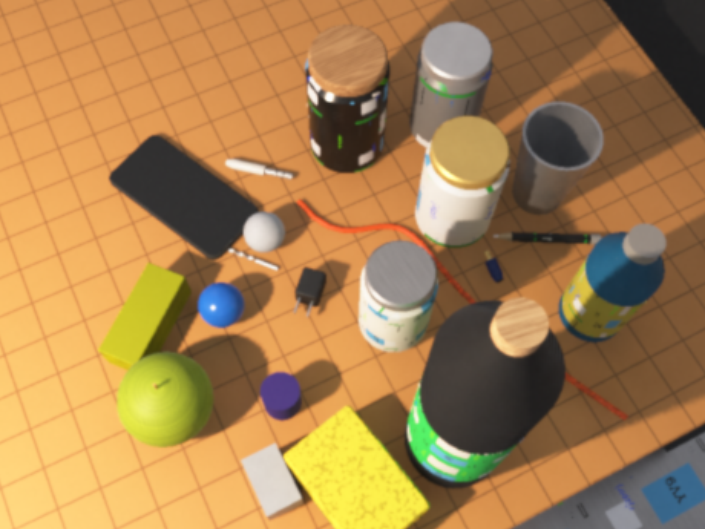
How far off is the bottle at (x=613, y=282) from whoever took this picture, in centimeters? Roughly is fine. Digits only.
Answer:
67
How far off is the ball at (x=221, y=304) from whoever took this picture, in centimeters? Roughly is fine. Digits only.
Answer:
75
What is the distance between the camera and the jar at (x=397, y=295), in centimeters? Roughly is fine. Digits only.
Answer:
67
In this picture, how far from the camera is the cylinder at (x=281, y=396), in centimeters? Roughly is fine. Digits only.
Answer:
72
